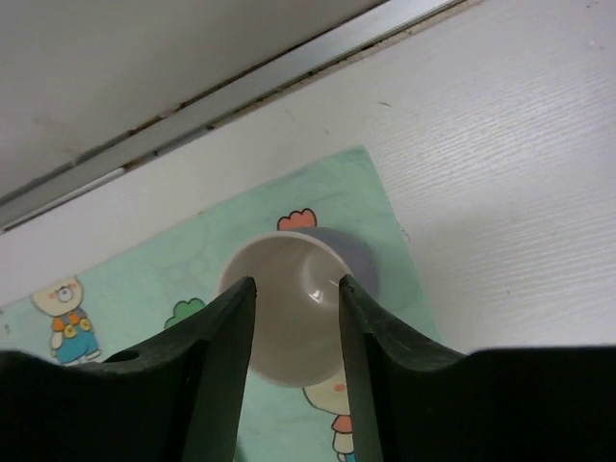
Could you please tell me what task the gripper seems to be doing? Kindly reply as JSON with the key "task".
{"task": "reaching down to grasp or release the item between its fingers"}

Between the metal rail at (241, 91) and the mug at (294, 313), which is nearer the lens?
The mug

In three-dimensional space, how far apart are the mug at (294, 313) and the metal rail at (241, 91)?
18.3 cm

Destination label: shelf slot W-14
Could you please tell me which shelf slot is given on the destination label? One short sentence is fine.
The shelf slot given is W-14.

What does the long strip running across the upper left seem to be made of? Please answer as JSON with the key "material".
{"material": "metal"}

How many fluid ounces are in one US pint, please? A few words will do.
16 US fluid ounces

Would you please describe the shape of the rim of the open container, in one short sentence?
The rim is round.

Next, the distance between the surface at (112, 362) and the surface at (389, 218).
22.7 cm

